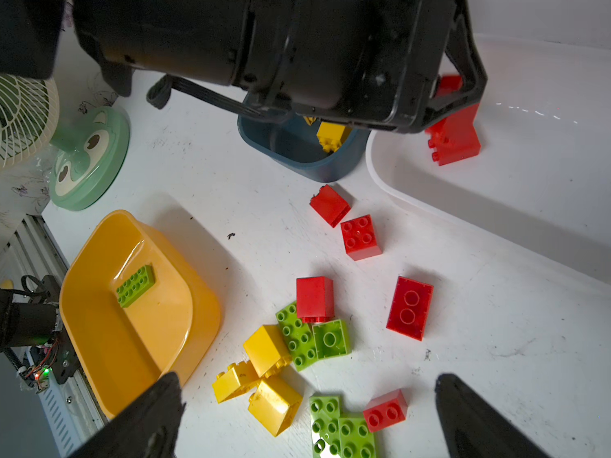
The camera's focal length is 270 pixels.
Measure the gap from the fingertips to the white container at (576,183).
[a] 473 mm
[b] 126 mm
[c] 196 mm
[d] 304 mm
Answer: [d]
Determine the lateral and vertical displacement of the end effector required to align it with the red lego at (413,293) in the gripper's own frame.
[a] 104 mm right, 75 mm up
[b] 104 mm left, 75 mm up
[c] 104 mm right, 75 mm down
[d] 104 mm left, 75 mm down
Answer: [c]
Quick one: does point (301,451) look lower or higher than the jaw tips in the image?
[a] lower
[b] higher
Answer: [a]
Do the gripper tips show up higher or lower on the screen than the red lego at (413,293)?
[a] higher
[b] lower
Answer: [b]
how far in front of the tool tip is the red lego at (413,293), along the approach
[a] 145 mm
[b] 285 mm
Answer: [a]
